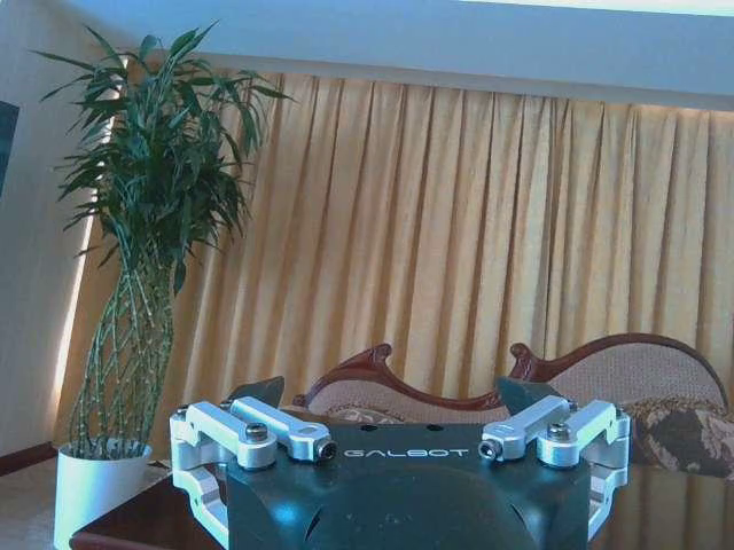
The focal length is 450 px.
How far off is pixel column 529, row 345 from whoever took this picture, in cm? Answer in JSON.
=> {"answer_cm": 226}
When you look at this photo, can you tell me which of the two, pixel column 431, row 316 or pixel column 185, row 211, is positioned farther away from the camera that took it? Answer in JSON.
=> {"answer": "pixel column 431, row 316"}
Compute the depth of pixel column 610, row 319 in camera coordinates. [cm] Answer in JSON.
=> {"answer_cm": 233}
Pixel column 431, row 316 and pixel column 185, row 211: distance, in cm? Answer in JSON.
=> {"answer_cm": 130}
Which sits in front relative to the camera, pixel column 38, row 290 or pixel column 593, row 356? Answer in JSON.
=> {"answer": "pixel column 593, row 356"}
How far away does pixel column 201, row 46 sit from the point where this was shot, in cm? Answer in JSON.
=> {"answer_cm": 230}
